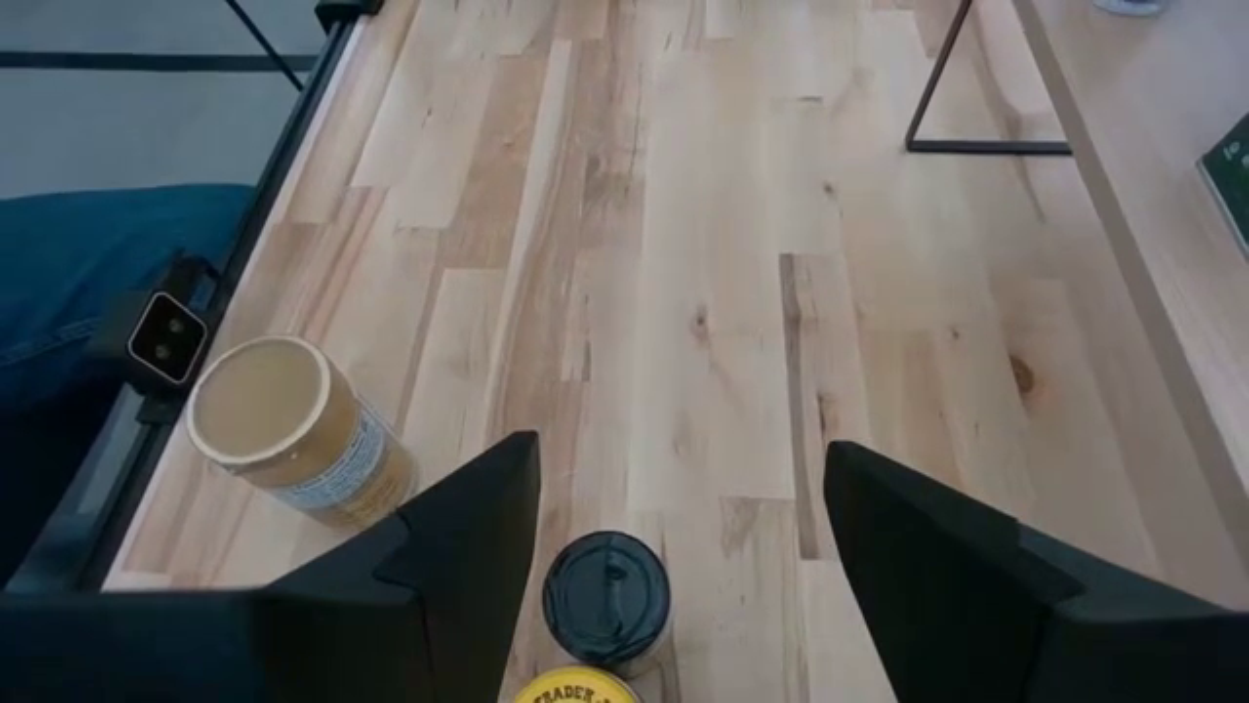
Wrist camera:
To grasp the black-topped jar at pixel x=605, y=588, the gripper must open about 0.05m.
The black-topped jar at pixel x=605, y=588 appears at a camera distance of 0.22m.
